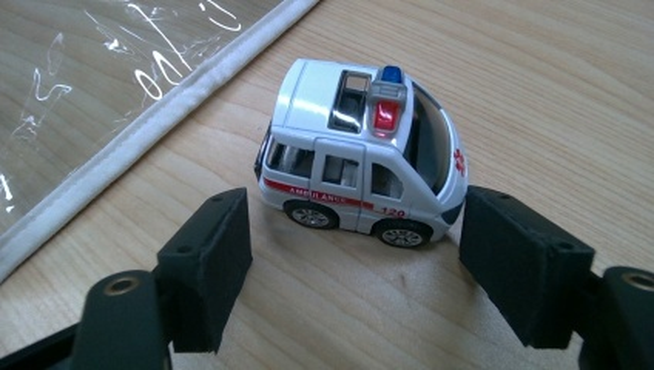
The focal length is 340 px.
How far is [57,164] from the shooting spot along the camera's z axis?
0.405ft

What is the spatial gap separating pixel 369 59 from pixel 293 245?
3.59 inches

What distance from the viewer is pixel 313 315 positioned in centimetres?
9.7

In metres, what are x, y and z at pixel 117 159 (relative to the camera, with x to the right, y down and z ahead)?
(-0.074, -0.009, 0.118)

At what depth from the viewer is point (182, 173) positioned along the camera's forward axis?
0.397 feet

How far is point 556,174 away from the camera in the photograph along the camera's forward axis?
0.392ft

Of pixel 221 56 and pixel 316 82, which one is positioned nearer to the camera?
pixel 316 82

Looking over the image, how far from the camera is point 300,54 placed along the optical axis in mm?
151

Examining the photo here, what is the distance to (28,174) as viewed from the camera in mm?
121

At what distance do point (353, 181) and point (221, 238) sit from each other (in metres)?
0.03

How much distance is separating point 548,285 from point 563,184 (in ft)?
0.24

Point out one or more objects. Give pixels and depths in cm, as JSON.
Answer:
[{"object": "toy ambulance", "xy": [363, 158], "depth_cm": 7.6}]

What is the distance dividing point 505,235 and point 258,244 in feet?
0.23

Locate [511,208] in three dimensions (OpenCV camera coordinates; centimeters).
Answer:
(4.2, 0.5, 7.5)

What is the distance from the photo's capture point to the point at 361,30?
0.521 ft

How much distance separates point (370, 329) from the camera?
0.312ft

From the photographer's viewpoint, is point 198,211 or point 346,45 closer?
point 198,211
